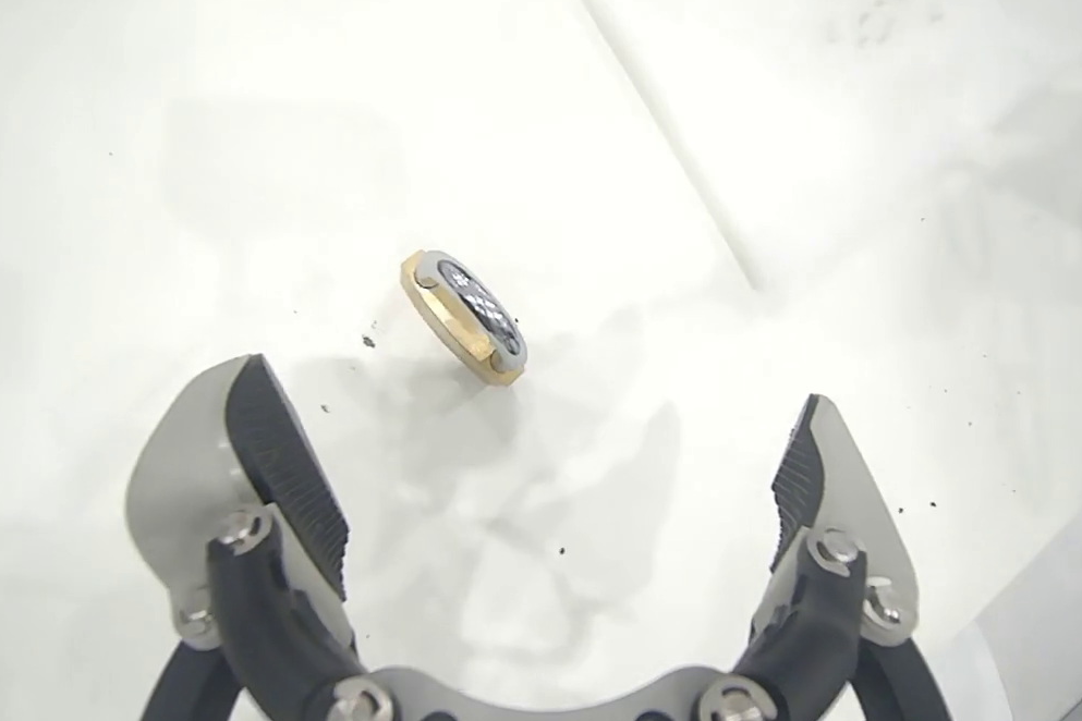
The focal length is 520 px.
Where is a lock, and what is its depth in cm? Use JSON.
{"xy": [464, 321], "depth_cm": 14.9}
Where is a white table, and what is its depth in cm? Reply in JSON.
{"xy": [207, 19], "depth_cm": 15.4}
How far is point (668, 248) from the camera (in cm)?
19.8
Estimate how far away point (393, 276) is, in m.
0.17
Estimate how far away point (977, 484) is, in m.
0.25
